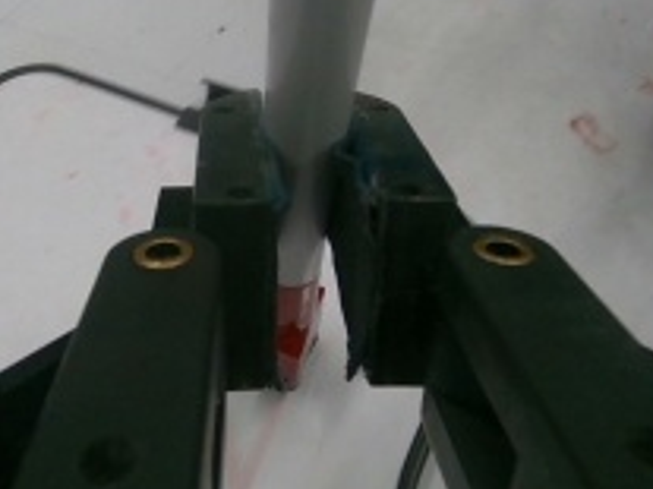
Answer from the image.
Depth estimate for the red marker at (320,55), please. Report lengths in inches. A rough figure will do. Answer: 3 in
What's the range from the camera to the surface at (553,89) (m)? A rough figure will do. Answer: 0.21 m
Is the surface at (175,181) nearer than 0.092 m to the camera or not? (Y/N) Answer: N
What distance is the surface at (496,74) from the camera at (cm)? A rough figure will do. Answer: 21 cm
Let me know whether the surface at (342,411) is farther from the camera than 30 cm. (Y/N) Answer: N
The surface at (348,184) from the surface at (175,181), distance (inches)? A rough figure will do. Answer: 4 in
